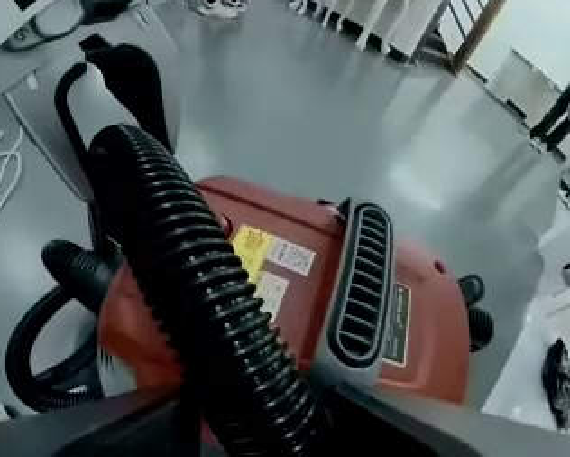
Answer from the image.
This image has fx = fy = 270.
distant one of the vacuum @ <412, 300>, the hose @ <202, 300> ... vacuum
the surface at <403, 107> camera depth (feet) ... 5.2
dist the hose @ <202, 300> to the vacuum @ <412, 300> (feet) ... 0.5
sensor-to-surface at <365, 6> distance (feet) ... 6.9
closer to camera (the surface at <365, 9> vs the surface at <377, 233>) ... surface at <377, 233>
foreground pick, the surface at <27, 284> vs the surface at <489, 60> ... surface at <27, 284>
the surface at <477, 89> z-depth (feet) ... 9.9
